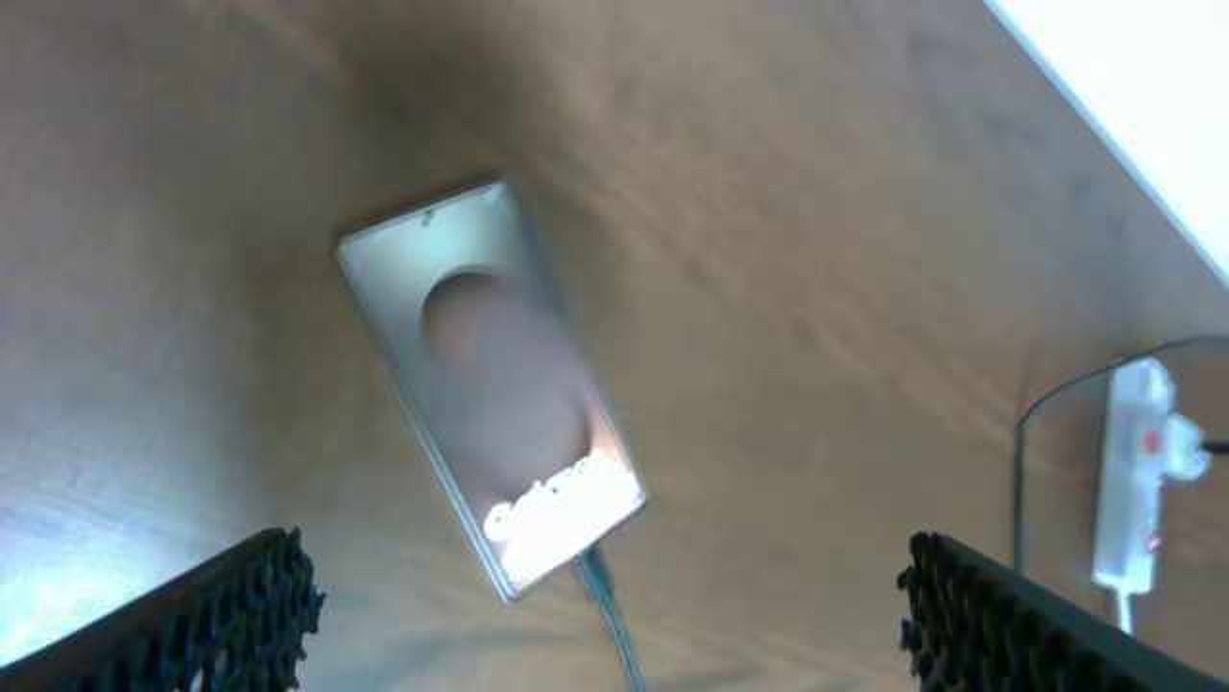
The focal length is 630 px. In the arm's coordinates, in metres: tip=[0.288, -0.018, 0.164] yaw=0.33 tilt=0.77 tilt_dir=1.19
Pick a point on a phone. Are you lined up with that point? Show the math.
Phone: at (446, 271)
Going straight down, the gripper lands at: (377, 469)
Offset right in the picture ≈ 0.022 m
Offset up in the picture ≈ 0.079 m
Picture right, in the arm's axes = (cos(yaw), sin(yaw)) = (cos(0.33), sin(0.33)) = (0.946, 0.324)
Picture up, in the arm's axes = (-sin(yaw), cos(yaw)) = (-0.324, 0.946)
Move = offset right * picture right + offset up * picture up = 0.022 * (0.946, 0.324) + 0.079 * (-0.324, 0.946) = (-0.005, 0.082) m
New position = tip + move = (0.288, -0.018) + (-0.005, 0.082) = (0.283, 0.064) m
Distance to move = sqrt((-0.005)^2 + 0.082^2) = 0.082 m
Lined up (within 0.02 m)? 0.082 >= 0.02, so no
